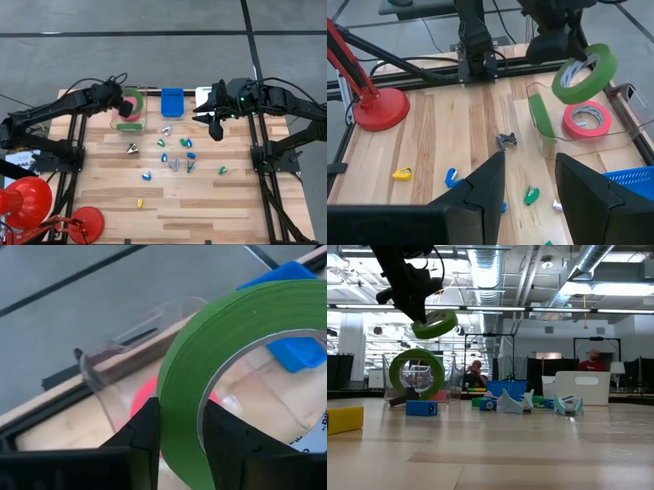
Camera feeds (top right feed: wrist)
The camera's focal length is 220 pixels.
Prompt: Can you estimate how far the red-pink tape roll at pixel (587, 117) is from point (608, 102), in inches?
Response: Best guess: 3.6 inches.

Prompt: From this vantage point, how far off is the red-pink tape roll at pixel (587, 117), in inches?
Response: It's roughly 22.7 inches from the lens.

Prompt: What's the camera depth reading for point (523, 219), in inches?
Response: Roughly 17.3 inches from the viewpoint.

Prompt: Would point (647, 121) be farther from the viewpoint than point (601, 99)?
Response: No

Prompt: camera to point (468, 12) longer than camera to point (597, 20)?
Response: No

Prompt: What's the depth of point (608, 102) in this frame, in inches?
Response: Approximately 23.7 inches.

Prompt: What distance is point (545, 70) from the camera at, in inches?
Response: Roughly 28.0 inches from the viewpoint.

